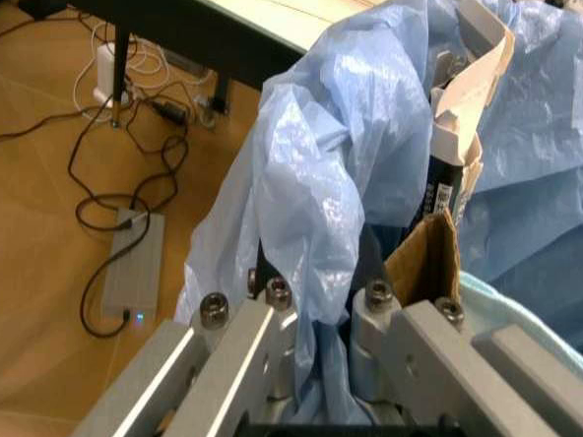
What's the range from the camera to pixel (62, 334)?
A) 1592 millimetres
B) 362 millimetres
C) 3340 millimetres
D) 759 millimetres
D)

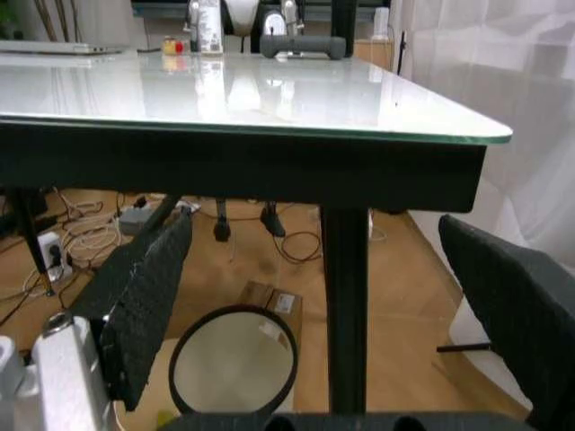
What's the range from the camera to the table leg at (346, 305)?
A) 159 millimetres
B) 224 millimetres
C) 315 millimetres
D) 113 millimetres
C)

